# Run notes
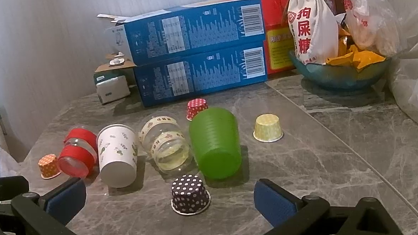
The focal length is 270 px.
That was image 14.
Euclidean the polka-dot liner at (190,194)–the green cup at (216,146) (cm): 7.0
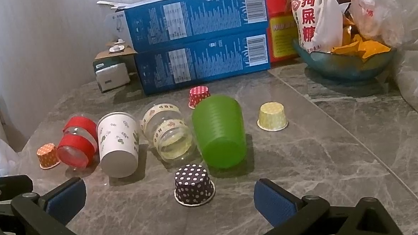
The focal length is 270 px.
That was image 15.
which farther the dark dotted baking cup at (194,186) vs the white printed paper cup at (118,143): white printed paper cup
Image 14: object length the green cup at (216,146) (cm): 10.5
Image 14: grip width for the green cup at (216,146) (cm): 6.5
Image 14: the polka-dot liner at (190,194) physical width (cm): 4.7
